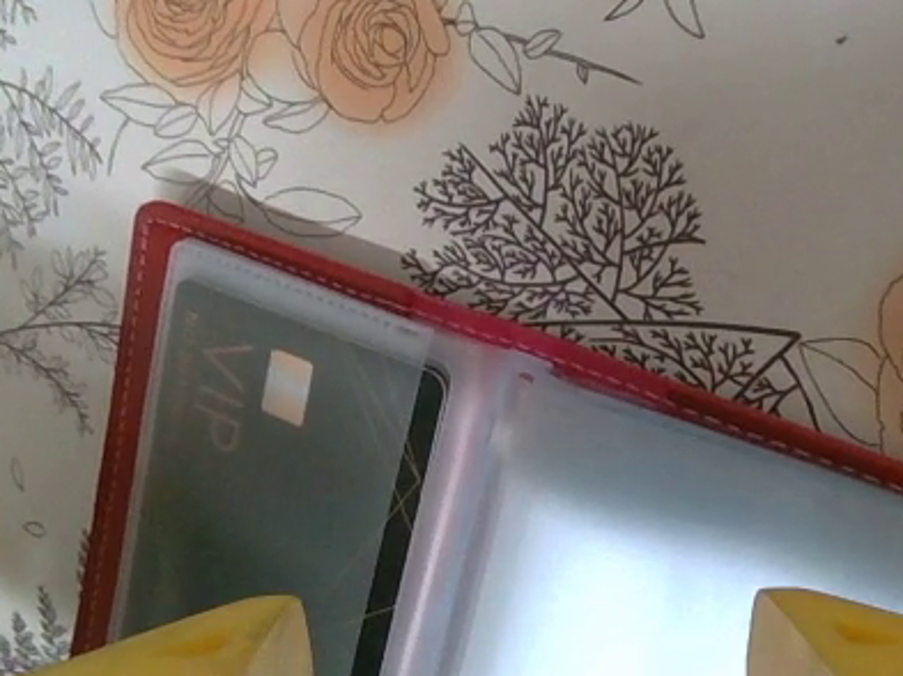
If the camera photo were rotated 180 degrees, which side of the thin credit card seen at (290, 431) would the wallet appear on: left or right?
left
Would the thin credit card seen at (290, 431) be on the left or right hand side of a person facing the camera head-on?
right
